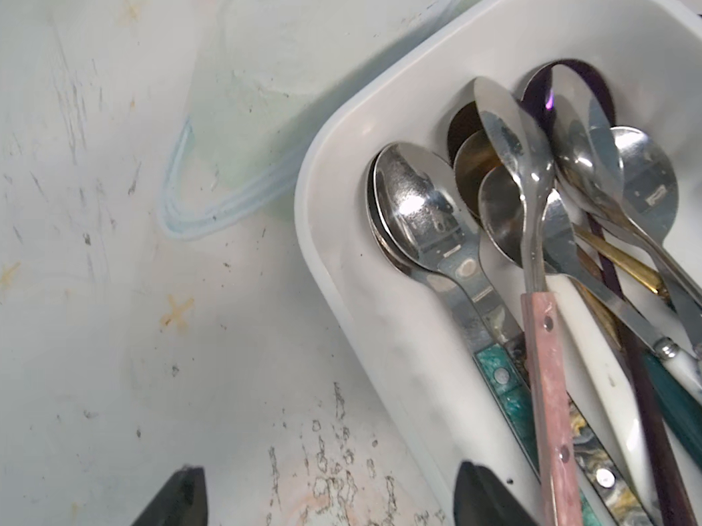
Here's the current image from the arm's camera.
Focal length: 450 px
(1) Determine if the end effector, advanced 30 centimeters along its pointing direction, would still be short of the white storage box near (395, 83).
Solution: No.
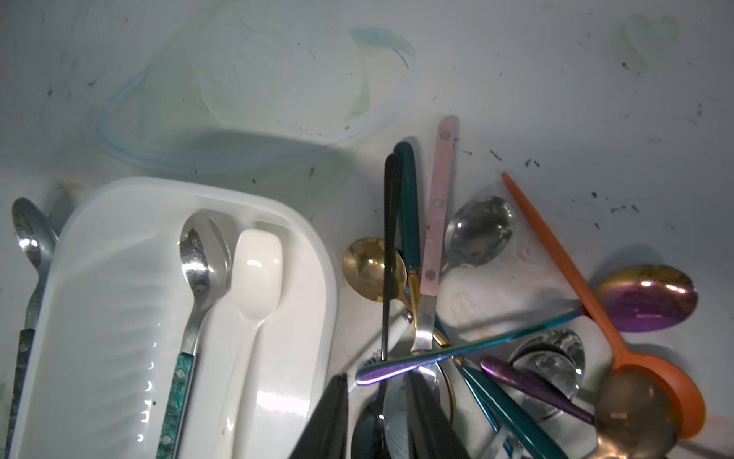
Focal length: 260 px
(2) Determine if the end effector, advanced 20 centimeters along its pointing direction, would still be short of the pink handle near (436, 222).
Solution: No.
